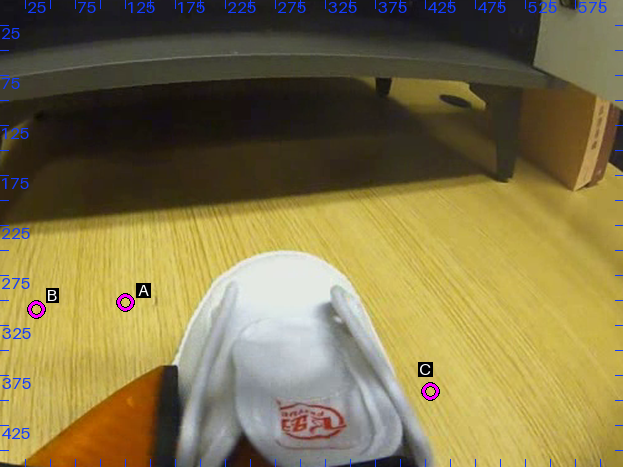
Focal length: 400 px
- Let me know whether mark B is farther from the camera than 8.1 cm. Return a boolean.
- true
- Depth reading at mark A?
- ~20.4 cm
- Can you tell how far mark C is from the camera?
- ~19.5 cm
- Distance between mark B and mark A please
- ~5.4 cm
